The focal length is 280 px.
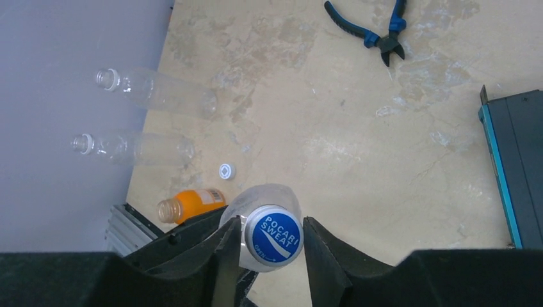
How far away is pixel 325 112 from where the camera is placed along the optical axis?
430mm

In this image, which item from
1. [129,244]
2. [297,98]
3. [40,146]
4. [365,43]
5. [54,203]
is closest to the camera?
[365,43]

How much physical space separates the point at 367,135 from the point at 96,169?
0.619m

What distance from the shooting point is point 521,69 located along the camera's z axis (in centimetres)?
30.8

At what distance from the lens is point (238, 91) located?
52.6cm

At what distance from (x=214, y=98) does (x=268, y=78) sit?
125 millimetres

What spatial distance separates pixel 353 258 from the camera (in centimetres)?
8.4

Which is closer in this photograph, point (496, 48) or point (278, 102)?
point (496, 48)

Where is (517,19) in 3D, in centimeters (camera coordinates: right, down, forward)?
(27.4, -15.6, 31.2)

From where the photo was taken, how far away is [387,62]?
0.374m

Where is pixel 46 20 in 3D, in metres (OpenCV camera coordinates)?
(-0.419, -0.248, 0.500)

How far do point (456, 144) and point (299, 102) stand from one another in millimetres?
230

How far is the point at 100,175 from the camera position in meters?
0.669

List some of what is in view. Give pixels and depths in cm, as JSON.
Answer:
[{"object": "small orange bottle", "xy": [193, 203], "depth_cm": 46.9}, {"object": "blue bottle cap", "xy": [274, 238], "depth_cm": 13.6}, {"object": "whitish cap", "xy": [227, 170], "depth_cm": 51.8}]

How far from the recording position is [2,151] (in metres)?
0.512

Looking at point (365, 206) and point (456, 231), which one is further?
point (365, 206)

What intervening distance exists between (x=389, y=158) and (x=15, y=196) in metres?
0.700

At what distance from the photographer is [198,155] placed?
0.576 meters
